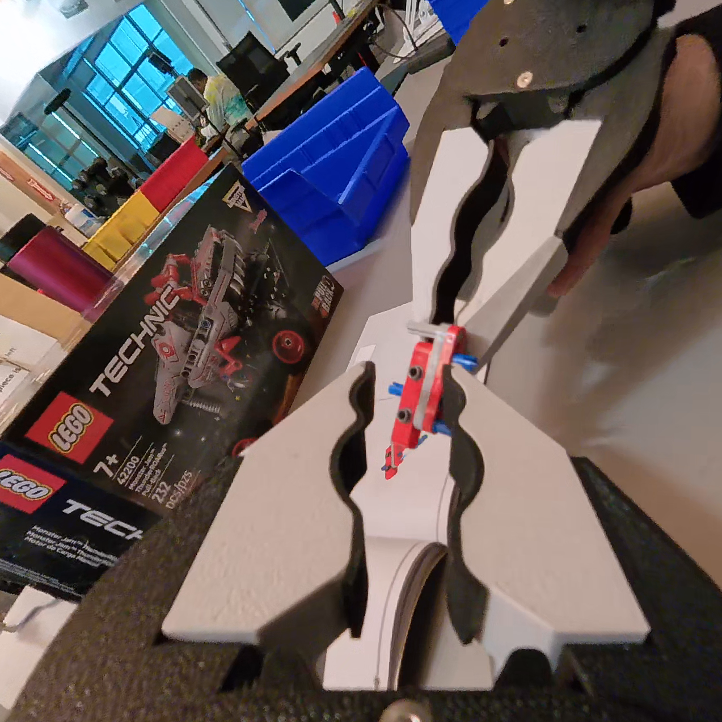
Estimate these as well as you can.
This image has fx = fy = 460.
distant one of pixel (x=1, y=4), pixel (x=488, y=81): pixel (x=1, y=4)
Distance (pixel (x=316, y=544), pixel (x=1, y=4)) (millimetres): 7956
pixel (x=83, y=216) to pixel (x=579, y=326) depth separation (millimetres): 1932
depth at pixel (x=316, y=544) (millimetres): 74
